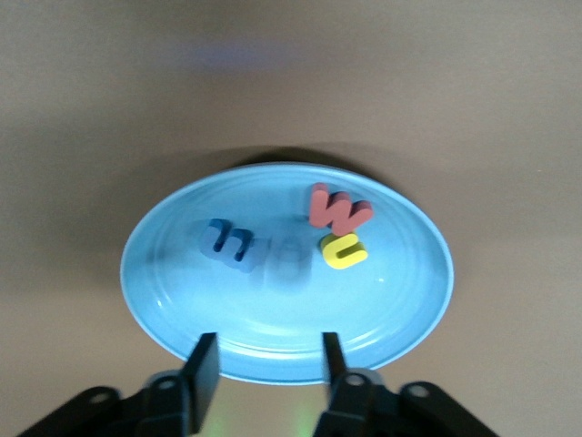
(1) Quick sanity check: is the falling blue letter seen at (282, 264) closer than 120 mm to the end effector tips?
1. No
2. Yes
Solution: 2
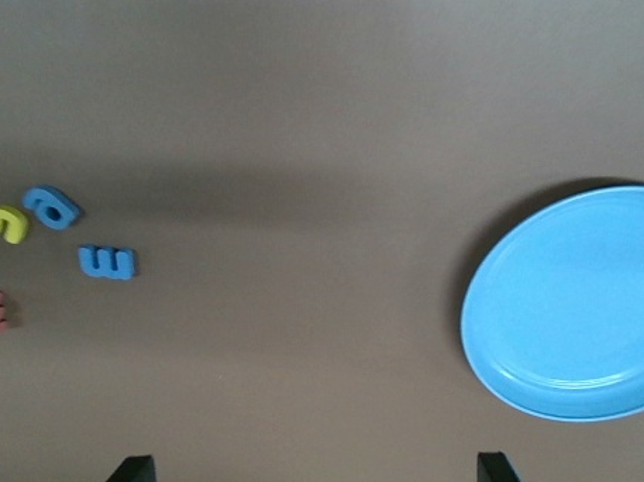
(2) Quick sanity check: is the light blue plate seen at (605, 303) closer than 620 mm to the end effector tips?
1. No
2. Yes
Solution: 2
